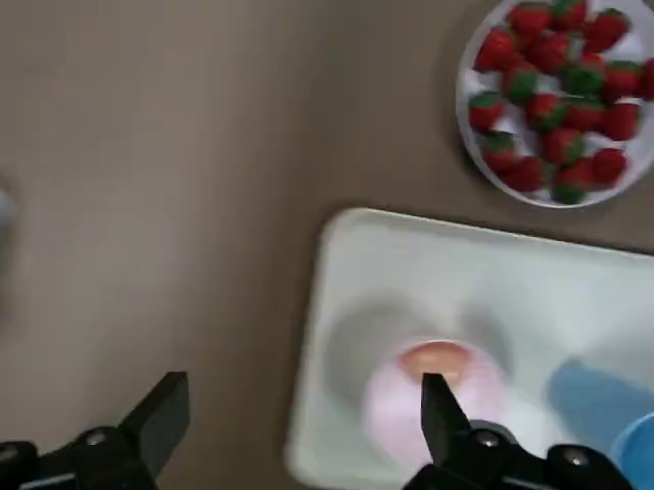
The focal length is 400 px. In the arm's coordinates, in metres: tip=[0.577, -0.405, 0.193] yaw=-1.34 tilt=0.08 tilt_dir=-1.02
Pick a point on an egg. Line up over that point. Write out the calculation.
Egg: at (437, 359)
Where the gripper would land: (305, 286)
Error right in the image ~ 0.117 m
Error up in the image ~ -0.067 m
Image right, in the arm's axes = (cos(yaw), sin(yaw)) = (cos(-1.34), sin(-1.34)) = (0.229, -0.973)
Image up, in the arm's axes = (-sin(yaw), cos(yaw)) = (0.973, 0.229)
Move = error right * image right + error up * image up = 0.117 * (0.229, -0.973) + (-0.067) * (0.973, 0.229) = (-0.038, -0.129) m
Goal = tip + move = (0.577, -0.405) + (-0.038, -0.129) = (0.539, -0.534) m
Length of the move = sqrt((-0.038)**2 + (-0.129)**2) = 0.134 m
Lined up to begin with (within 0.02 m)? 0.134 >= 0.02, so no
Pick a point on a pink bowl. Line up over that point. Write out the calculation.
Pink bowl: at (409, 407)
Where the gripper would land: (305, 286)
Error right in the image ~ 0.092 m
Error up in the image ~ -0.114 m
Image right, in the arm's axes = (cos(yaw), sin(yaw)) = (cos(-1.34), sin(-1.34)) = (0.229, -0.973)
Image up, in the arm's axes = (-sin(yaw), cos(yaw)) = (0.973, 0.229)
Move = error right * image right + error up * image up = 0.092 * (0.229, -0.973) + (-0.114) * (0.973, 0.229) = (-0.090, -0.116) m
Goal = tip + move = (0.577, -0.405) + (-0.090, -0.116) = (0.487, -0.521) m
Length of the move = sqrt((-0.090)**2 + (-0.116)**2) = 0.147 m
Lined up to begin with (within 0.02 m)? 0.147 >= 0.02, so no
